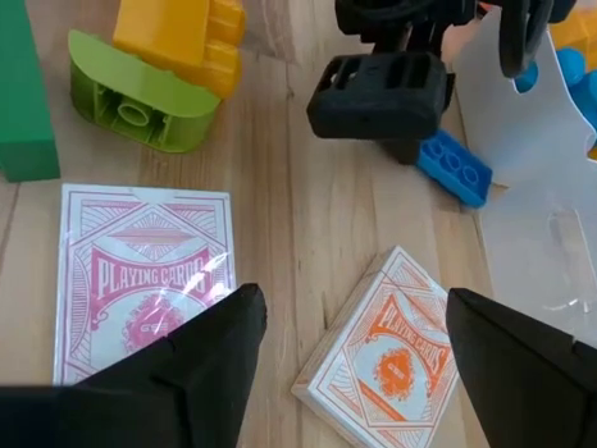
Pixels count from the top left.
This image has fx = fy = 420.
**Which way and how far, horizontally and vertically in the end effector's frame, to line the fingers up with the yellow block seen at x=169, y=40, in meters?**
0.076 meters to the left and 0.071 meters up

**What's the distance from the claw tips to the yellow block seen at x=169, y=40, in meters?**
around 0.150 meters

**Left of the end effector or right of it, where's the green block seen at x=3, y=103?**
left

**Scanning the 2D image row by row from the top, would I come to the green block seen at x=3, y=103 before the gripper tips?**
yes

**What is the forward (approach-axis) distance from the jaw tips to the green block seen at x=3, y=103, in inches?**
around 2.2 inches

